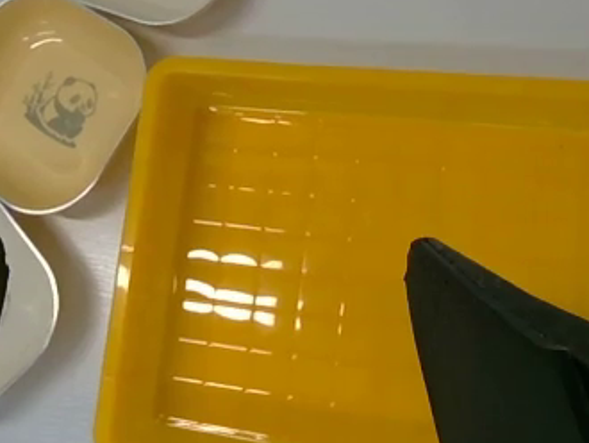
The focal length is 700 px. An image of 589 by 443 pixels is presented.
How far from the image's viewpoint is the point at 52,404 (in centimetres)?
47.6

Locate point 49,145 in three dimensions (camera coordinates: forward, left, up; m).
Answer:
(0.495, 0.179, 0.055)

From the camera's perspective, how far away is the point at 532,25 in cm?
46.1

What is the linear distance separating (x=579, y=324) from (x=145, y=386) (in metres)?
0.384

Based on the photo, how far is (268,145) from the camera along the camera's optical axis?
473mm

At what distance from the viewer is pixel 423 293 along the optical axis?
0.140 metres

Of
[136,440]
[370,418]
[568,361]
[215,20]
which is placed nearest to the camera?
[568,361]

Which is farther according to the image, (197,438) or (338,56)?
(338,56)

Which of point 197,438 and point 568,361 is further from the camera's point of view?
point 197,438

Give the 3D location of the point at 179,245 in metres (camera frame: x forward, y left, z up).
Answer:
(0.473, 0.079, -0.016)

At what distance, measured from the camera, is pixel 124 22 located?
498mm

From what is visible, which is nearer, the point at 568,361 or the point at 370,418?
the point at 568,361

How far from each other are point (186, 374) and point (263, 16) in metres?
0.250

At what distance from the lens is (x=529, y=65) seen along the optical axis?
0.459 metres

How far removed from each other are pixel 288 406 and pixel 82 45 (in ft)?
0.956

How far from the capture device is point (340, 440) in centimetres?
45.0

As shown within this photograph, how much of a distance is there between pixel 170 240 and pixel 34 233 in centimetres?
10.8

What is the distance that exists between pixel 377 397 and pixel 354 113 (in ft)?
0.590

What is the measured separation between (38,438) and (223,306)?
15.8 cm

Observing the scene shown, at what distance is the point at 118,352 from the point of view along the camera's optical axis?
1.350 ft

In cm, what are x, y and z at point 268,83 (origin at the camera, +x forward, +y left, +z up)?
(42.4, 1.6, 8.5)

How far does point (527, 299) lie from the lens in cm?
11.0

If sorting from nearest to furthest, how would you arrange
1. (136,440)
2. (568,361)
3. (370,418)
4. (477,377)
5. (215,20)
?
(568,361) < (477,377) < (136,440) < (370,418) < (215,20)
